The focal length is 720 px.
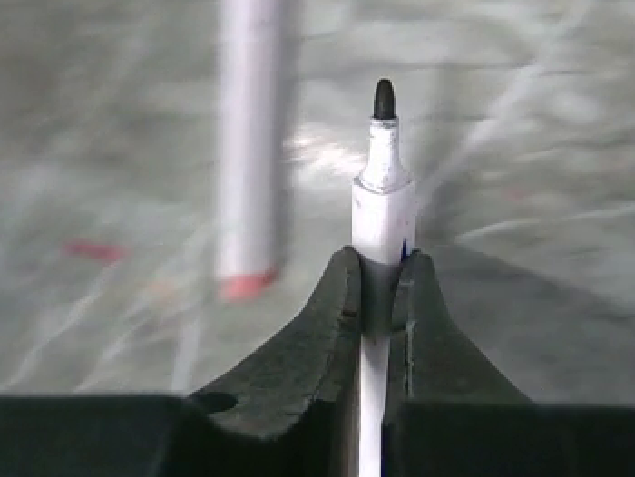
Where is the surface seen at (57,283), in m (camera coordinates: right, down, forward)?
(-0.070, 0.012, 0.205)

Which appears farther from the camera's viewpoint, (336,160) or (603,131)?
(336,160)

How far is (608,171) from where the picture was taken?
14.5 centimetres

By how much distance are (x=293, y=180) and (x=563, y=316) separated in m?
0.070

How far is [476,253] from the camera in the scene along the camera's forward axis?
16.1 centimetres

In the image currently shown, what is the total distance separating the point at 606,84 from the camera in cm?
14.0

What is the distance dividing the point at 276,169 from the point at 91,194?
54 mm

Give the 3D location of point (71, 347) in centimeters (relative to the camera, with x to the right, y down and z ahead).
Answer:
(-6.7, 3.0, 21.0)

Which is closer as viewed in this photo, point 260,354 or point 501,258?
point 260,354

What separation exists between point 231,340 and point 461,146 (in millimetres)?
80

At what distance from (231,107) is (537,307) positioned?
3.26 inches

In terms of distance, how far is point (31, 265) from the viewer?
20.6 cm

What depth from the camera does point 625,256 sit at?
0.149 metres

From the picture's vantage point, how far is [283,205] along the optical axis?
0.571 feet

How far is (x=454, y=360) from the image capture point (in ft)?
0.293

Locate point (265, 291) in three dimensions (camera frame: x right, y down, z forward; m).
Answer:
(-0.012, 0.013, 0.183)

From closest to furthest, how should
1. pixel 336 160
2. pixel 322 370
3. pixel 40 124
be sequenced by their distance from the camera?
pixel 322 370, pixel 336 160, pixel 40 124

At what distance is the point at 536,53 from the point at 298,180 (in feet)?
0.205

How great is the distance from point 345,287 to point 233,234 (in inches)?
2.13

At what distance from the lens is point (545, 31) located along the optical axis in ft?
0.465

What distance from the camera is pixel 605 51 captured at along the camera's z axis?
0.139 meters

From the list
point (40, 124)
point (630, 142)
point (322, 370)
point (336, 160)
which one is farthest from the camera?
point (40, 124)

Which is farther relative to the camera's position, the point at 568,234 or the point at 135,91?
the point at 135,91
